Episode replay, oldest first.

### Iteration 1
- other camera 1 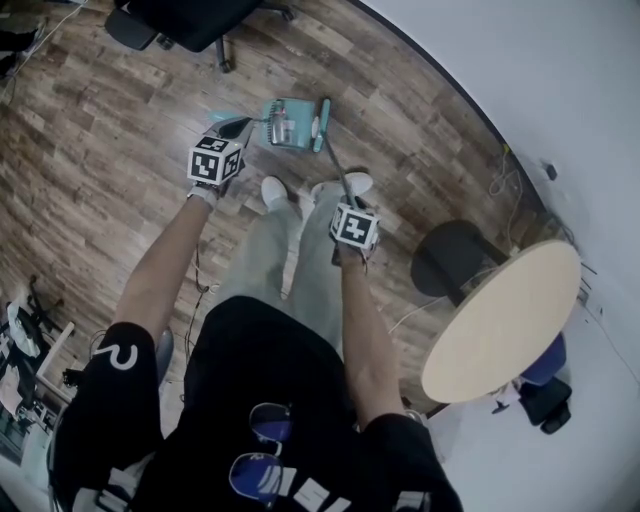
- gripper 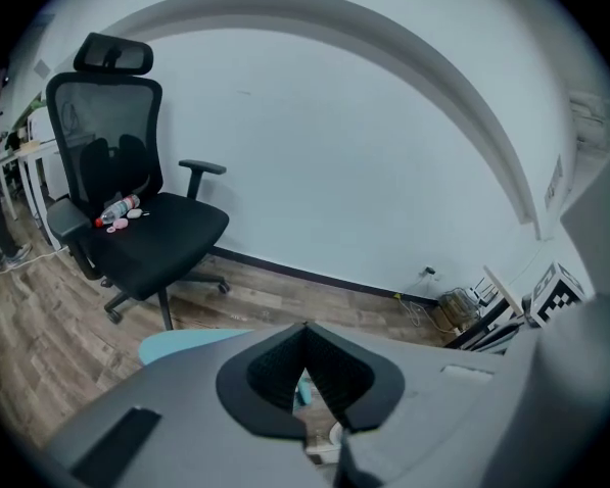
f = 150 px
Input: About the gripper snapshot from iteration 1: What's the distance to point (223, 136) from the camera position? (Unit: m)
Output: around 0.61 m

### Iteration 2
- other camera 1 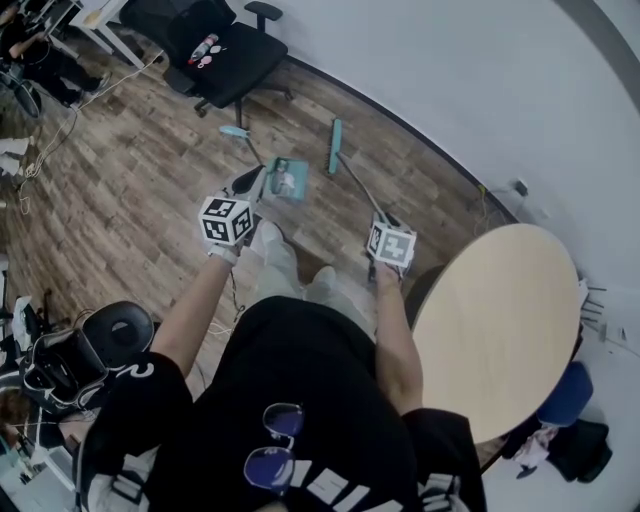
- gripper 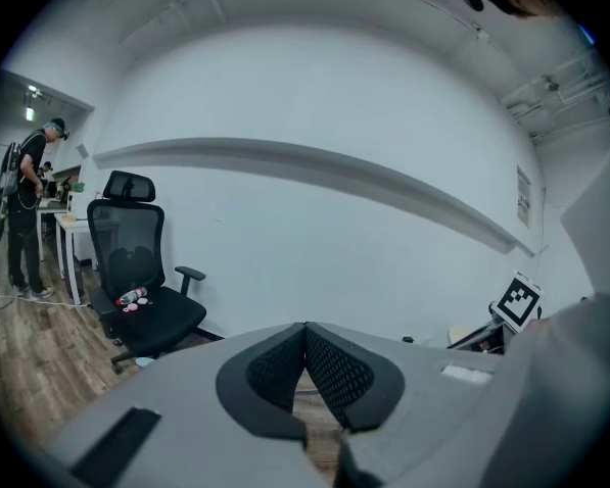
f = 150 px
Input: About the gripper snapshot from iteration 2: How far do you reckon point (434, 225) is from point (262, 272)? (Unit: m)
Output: around 1.25 m
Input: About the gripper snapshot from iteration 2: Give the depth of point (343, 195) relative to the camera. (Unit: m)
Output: around 0.91 m
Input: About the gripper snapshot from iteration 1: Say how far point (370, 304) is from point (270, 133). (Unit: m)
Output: around 1.31 m
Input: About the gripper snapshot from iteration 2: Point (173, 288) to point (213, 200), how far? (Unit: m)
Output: around 0.82 m
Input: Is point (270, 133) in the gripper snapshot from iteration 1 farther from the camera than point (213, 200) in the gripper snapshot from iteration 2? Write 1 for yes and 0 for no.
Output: 0
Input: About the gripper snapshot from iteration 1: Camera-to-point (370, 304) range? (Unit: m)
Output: around 1.12 m
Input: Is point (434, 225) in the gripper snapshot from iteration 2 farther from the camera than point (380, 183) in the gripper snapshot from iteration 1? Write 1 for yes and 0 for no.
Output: 1
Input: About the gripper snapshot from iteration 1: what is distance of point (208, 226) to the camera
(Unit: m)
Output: around 0.57 m
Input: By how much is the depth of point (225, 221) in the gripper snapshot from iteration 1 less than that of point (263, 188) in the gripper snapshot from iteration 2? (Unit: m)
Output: 0.28 m
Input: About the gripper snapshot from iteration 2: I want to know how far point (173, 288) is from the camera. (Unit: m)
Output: around 1.03 m
